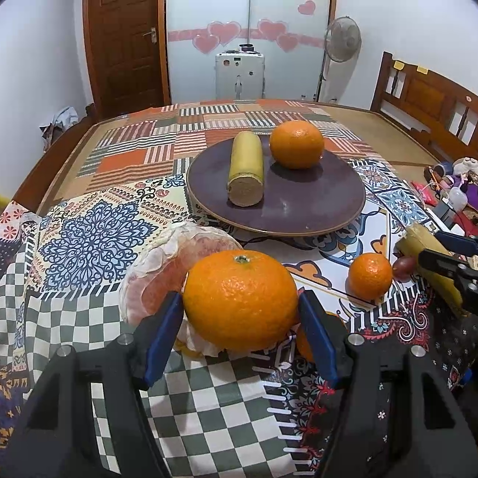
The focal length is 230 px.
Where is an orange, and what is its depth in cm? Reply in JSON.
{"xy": [239, 297], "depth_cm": 10.0}
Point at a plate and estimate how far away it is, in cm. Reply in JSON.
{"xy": [315, 217], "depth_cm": 20.7}
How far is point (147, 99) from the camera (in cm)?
205.4
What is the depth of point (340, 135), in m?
0.855
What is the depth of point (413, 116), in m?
0.979
